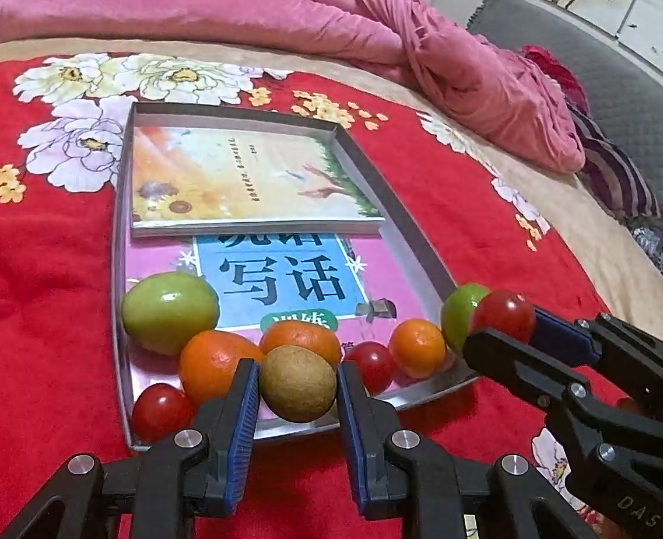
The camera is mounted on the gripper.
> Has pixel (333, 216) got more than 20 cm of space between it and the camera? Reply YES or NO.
YES
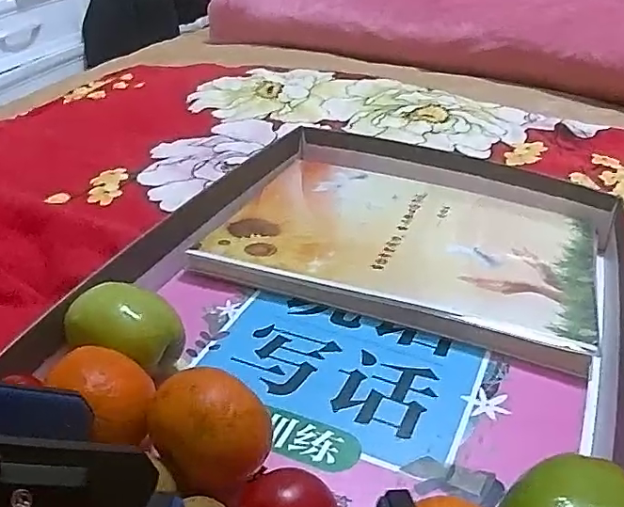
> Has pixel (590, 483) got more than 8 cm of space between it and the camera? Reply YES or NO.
YES
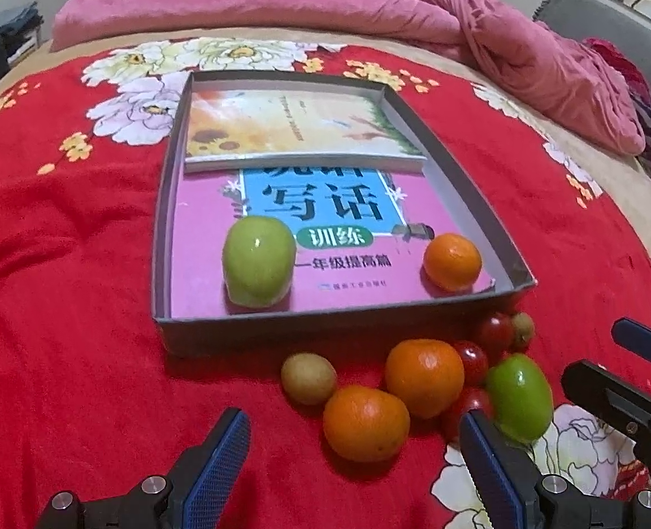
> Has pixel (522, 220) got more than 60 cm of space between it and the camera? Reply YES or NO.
NO
